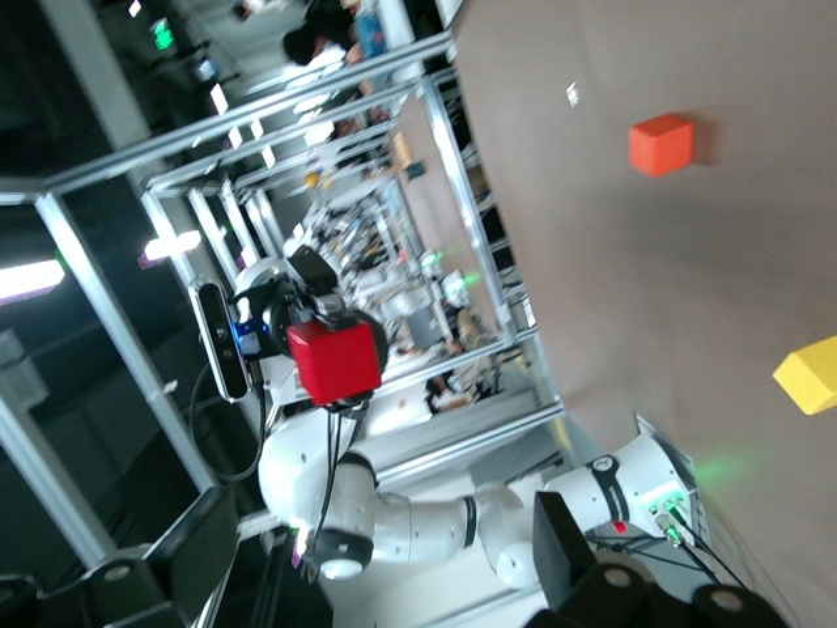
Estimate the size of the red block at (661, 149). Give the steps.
Real size ≈ 6.9 cm
Edges: (661, 115), (661, 174)
Size in the image = 174 - 115 = 59 px
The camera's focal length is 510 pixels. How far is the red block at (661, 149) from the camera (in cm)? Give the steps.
Depth = focal length · real size / size in the image = 510 · 6.9 / 59 = 59.6 cm
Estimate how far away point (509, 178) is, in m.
1.345
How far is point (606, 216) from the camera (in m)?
0.872
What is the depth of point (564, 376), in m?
1.568
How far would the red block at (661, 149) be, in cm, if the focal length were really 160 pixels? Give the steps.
Depth = focal length · real size / size in the image = 160 · 6.9 / 59 = 18.7 cm
